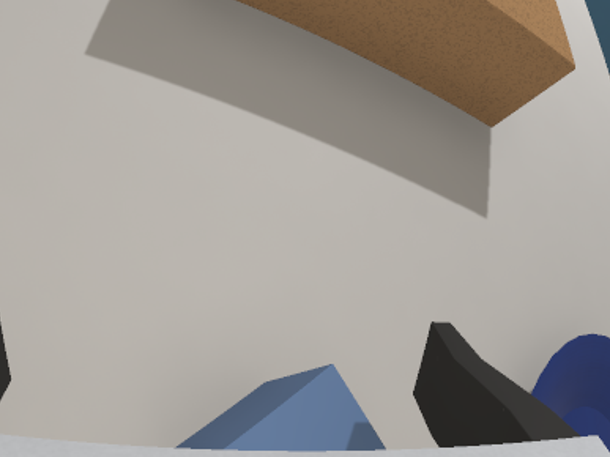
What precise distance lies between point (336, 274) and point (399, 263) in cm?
3.3

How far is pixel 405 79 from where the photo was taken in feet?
0.901

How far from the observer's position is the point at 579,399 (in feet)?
0.818

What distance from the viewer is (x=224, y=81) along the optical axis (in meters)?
0.218

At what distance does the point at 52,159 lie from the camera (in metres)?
0.171

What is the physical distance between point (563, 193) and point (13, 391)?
308 mm

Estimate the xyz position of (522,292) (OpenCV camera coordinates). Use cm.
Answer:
(11.0, 2.9, 26.1)

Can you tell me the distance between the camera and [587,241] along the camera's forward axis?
1.015 feet

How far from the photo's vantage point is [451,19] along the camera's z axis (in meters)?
0.234

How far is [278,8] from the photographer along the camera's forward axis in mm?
242

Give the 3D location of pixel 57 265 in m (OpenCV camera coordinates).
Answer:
(-0.077, 0.011, 0.159)

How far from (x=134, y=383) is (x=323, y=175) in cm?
11.2

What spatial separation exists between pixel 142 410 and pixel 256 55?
0.154 meters

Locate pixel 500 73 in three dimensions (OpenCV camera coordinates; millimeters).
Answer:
(99, -78, 258)

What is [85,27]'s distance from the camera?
19.7cm

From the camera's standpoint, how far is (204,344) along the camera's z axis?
0.174 metres
